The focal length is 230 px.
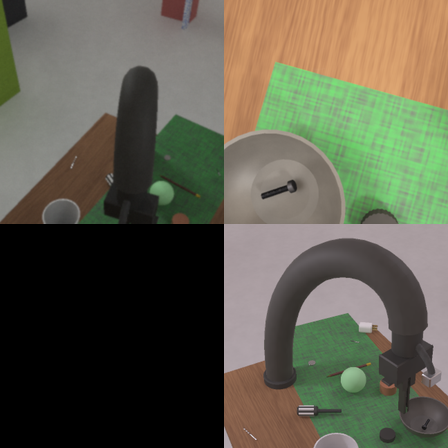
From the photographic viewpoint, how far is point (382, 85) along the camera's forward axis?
0.222 m

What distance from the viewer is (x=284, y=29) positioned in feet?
0.783

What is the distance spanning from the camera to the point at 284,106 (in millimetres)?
233

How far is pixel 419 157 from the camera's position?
0.212 meters

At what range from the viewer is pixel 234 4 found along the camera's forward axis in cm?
24.7

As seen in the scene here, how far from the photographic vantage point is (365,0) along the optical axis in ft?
0.756

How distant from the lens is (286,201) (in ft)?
0.726

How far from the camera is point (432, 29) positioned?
0.722ft

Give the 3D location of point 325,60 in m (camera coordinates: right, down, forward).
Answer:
(-0.010, -0.050, 0.231)

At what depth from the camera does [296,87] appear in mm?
232
